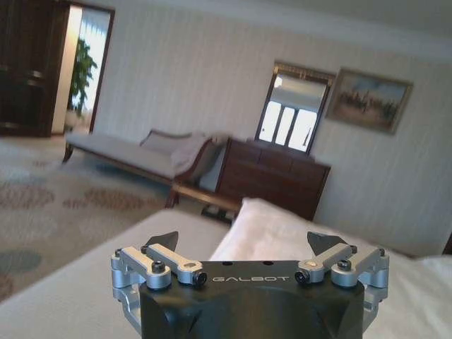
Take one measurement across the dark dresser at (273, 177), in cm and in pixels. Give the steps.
Actual size ≈ 113.2 cm
Endpoints: (223, 163), (322, 191)
Size in the image = √((322 − 223)² + (191 − 163)²) = 103 px
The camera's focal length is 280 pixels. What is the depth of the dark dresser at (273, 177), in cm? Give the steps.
Depth = focal length × actual size ÷ size in the image = 280 × 113.2 ÷ 103 = 307.7 cm
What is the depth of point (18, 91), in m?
3.739
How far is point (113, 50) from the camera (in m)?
3.860
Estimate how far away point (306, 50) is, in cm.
331.2
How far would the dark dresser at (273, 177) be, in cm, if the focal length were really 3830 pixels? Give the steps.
Depth = focal length × actual size ÷ size in the image = 3830 × 113.2 ÷ 103 = 4209.3 cm
